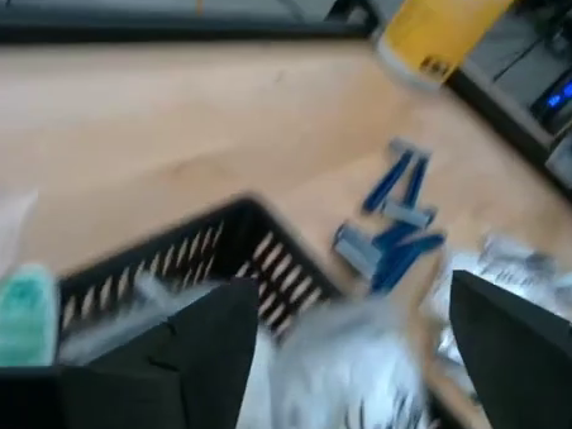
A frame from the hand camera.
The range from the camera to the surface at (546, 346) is 65 millimeters.
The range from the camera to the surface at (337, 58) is 469 millimeters.
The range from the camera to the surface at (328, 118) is 379 millimeters.
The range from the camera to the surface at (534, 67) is 3376 millimeters.
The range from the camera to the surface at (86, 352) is 136 millimeters.
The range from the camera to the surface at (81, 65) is 278 millimeters.
